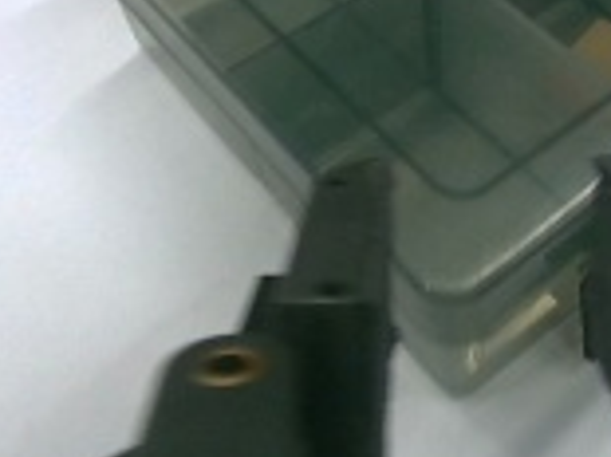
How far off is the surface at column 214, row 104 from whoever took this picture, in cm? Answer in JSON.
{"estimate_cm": 18.4}
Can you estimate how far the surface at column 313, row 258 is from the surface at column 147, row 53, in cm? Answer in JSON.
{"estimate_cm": 15.2}
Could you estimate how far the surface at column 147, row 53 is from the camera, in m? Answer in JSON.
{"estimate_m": 0.220}
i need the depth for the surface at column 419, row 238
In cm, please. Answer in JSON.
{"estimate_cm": 12.8}
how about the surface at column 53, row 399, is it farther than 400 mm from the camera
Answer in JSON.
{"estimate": false}
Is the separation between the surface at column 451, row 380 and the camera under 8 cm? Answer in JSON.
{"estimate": false}
